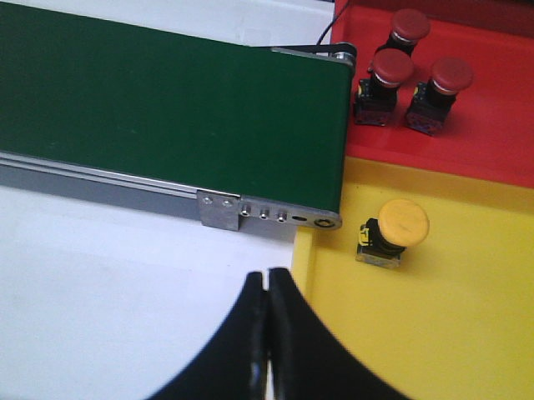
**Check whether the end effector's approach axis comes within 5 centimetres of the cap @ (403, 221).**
no

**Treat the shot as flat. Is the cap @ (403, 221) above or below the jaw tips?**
above

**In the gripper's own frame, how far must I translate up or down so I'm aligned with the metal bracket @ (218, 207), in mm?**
down 58 millimetres

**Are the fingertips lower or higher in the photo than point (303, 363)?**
higher

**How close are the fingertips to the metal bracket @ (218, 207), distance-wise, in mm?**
218 millimetres

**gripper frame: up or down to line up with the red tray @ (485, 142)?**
down

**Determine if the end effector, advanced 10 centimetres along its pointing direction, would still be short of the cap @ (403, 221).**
yes

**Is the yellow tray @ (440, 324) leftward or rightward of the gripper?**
right

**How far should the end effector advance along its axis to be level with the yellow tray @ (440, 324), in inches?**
7.4 inches

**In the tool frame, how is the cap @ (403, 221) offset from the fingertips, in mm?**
right 98 millimetres / down 56 millimetres / forward 178 millimetres

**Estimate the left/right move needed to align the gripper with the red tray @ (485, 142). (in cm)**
right 22.5 centimetres

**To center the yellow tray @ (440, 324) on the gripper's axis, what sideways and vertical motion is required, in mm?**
right 142 millimetres / down 155 millimetres

